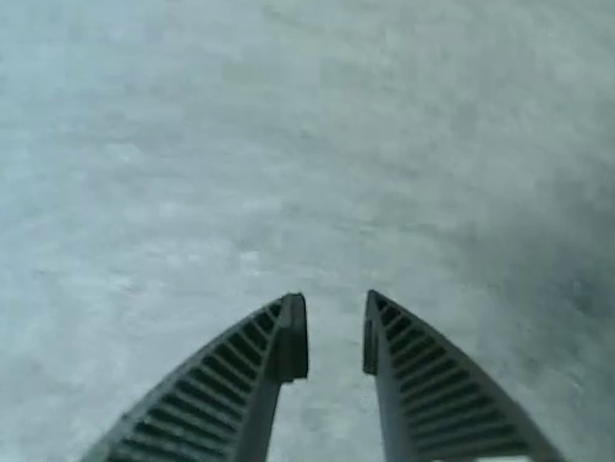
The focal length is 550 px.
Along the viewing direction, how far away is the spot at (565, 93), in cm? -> ~27.1cm
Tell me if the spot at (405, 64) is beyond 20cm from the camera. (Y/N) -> Y
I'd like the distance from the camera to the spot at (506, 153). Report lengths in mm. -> ~269mm
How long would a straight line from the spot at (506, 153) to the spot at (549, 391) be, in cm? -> ~11.4cm
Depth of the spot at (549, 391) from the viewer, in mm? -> ~243mm
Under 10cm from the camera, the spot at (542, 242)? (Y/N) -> N
